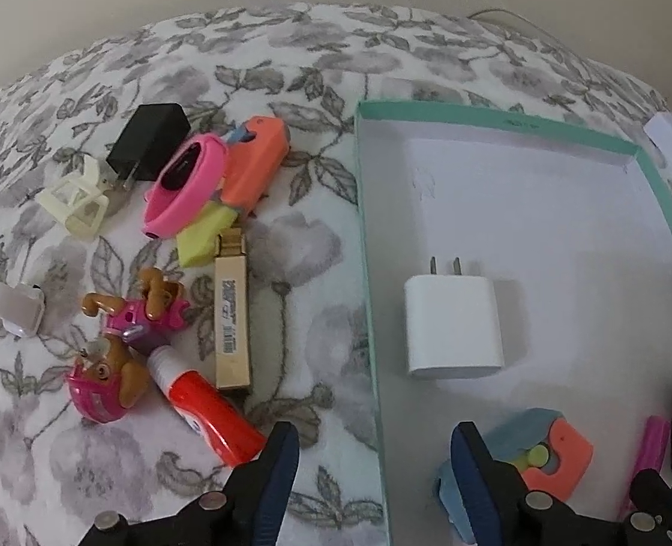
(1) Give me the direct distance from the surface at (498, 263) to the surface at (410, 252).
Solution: 50 mm.
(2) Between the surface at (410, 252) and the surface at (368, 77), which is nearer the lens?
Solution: The surface at (410, 252).
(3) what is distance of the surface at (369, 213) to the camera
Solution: 203 mm.
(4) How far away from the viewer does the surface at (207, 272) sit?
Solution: 194 mm.
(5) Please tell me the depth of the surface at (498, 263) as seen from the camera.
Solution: 189 mm.
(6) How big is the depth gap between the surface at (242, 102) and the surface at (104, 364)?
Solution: 117 mm.
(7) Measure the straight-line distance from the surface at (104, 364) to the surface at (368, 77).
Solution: 258 mm.
